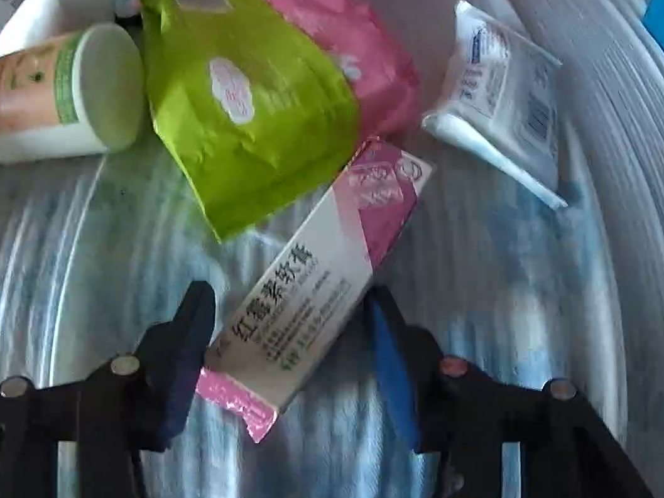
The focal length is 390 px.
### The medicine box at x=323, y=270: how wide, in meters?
Around 0.028 m across.

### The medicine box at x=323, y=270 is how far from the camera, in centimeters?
Estimated at 11.3 cm.

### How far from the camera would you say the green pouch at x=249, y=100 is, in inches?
It's roughly 5.0 in from the lens.

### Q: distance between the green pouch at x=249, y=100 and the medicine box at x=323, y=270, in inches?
~2.4 in

